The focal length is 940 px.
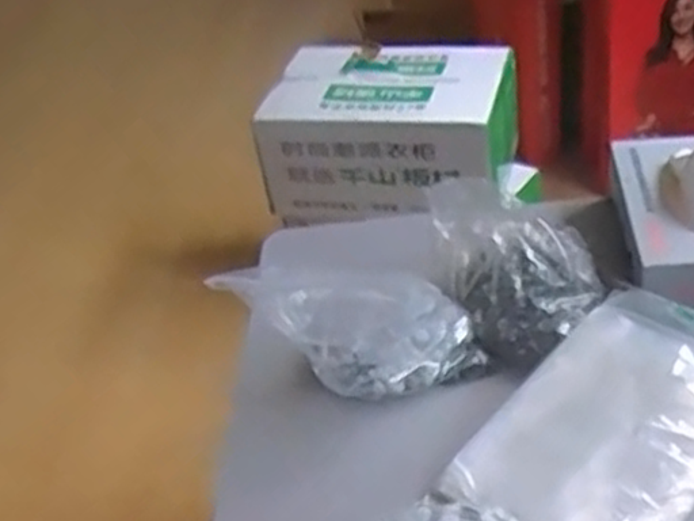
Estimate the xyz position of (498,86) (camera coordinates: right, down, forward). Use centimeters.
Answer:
(22.9, -26.4, 140.2)

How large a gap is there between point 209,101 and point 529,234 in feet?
3.97

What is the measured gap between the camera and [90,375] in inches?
63.21

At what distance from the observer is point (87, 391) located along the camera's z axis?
1596 mm

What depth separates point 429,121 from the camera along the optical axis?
1.38m

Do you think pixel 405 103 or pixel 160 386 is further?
pixel 160 386

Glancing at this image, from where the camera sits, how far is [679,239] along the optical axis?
864mm

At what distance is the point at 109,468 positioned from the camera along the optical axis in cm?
150.6

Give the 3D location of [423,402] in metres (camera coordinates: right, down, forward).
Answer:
(0.069, 0.127, 0.840)

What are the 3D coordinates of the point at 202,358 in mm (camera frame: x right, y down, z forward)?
(-235, 161, 1571)

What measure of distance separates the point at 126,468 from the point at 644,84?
1.09m

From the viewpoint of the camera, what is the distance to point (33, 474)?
153.2cm

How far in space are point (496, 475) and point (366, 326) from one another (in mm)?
174

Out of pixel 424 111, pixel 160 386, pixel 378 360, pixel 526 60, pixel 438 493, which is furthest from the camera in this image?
pixel 526 60

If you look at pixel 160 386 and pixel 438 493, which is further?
pixel 160 386

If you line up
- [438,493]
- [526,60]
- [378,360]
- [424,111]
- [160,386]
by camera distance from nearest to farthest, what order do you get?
[438,493]
[378,360]
[424,111]
[160,386]
[526,60]

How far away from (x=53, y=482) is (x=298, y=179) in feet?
1.99

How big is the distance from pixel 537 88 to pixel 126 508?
1.04 m

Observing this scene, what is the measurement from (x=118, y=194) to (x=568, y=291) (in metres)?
1.19

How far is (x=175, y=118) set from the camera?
193.5 cm

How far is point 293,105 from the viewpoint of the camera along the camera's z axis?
1.47m

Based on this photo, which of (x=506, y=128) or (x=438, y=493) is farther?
(x=506, y=128)

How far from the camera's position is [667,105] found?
1.67m
